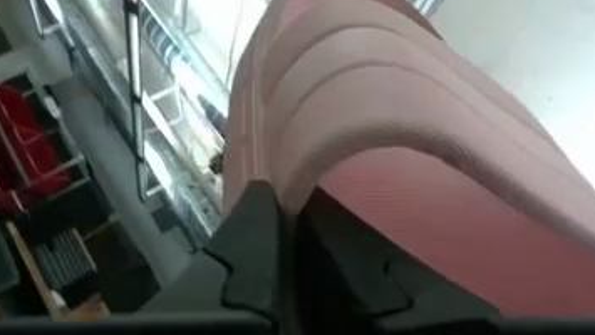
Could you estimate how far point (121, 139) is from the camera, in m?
5.798 metres
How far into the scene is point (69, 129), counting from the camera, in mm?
5511 millimetres
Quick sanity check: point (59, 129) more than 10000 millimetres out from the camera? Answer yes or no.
no
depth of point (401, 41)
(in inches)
5.1 inches
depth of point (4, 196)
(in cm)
488.1 centimetres
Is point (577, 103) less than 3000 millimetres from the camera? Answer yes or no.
yes
